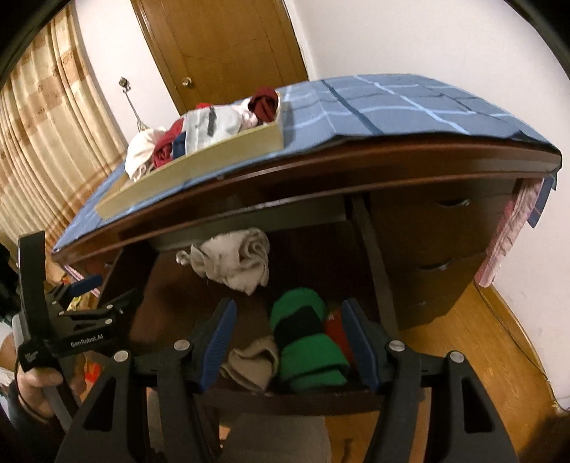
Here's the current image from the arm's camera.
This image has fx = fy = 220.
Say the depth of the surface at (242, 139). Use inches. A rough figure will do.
8 in
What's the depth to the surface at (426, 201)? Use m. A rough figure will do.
0.26 m
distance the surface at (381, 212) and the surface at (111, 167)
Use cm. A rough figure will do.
154 cm
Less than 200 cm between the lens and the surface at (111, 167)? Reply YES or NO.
YES
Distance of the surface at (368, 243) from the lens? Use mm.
199 mm
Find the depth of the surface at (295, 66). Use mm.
1120 mm
